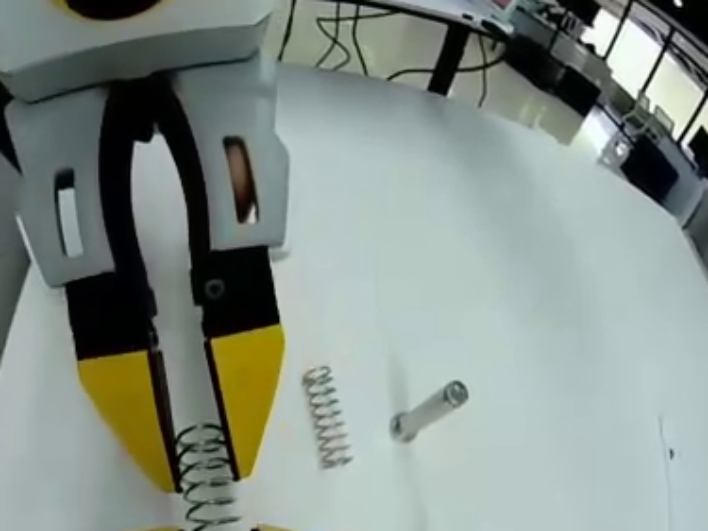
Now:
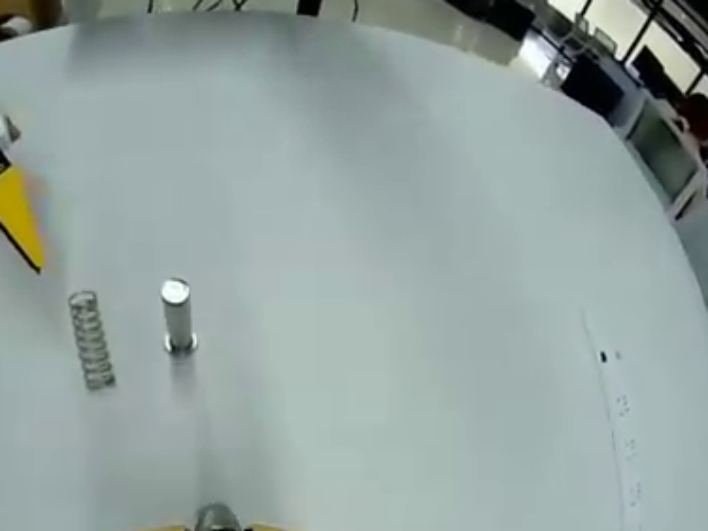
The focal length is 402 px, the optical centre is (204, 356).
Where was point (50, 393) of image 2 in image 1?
[272, 460]
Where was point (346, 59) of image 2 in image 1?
[481, 146]
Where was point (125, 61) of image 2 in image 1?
[293, 111]
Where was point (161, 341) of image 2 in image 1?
[380, 416]
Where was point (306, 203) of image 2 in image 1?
[479, 295]
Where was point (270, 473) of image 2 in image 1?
out of view
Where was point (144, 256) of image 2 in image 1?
[358, 328]
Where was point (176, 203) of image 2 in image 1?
[379, 278]
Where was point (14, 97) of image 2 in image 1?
hidden
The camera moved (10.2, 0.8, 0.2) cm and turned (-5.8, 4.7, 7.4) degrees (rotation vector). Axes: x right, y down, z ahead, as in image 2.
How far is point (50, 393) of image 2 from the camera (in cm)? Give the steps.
In image 1: (272, 460)
Lens distortion: too large to triangulate
Depth by eye ~ 19.4 cm
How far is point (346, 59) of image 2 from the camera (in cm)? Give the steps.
In image 1: (481, 146)
Lens distortion: too large to triangulate
Depth by eye ~ 32.1 cm
